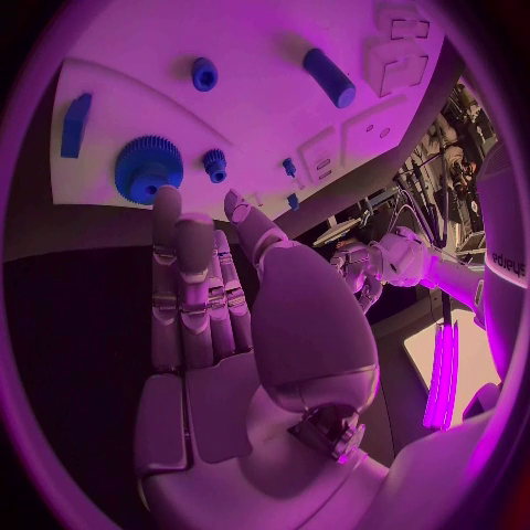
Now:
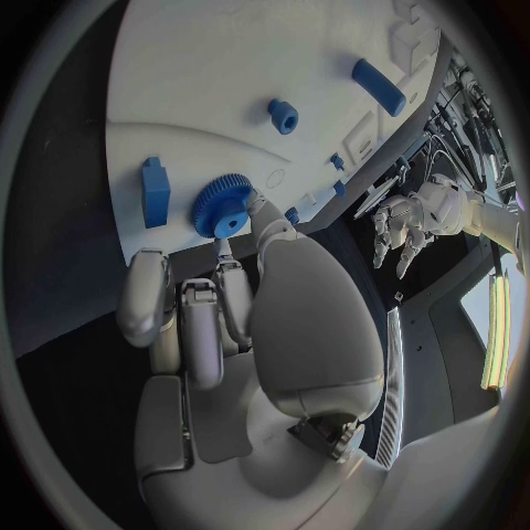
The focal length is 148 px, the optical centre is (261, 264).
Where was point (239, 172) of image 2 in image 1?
[168, 137]
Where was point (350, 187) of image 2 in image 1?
[307, 207]
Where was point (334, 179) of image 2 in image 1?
[287, 189]
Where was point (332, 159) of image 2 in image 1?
[284, 163]
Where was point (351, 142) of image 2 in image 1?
[307, 151]
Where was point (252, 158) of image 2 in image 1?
[183, 125]
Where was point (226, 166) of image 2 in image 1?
[154, 125]
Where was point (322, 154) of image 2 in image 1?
[273, 152]
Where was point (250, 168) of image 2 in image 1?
[181, 136]
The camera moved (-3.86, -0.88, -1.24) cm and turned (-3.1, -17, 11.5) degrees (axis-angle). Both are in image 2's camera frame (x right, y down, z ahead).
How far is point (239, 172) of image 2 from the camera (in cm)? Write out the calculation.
Same point in image 1: (168, 137)
Lens distortion: too large to triangulate
Depth by eye ≈ 10.9 cm
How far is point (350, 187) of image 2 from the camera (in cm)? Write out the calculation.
Same point in image 1: (307, 207)
Lens distortion: too large to triangulate
Depth by eye ≈ 33.7 cm
